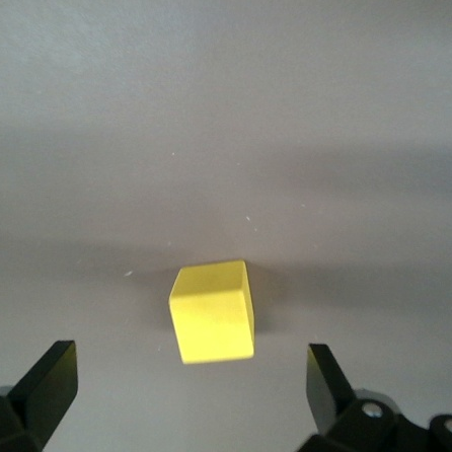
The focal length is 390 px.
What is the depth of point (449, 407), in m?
0.311
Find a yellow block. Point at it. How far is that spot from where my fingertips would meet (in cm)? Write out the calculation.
Where the fingertips would meet: pixel (195, 353), depth ≈ 16.4 cm
Yellow block: pixel (211, 305), depth ≈ 24.8 cm
Forward = object depth - fingertip depth = 24.8 - 16.4 = 8.4 cm
Right of the fingertips ≈ 0.4 cm
Down from the fingertips ≈ 0.0 cm
Total distance = √(forward² + right² + down²) = √(8.4² + 0.4² + 0.0²) = 8.4 cm
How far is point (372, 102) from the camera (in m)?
0.250
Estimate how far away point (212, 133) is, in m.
0.265
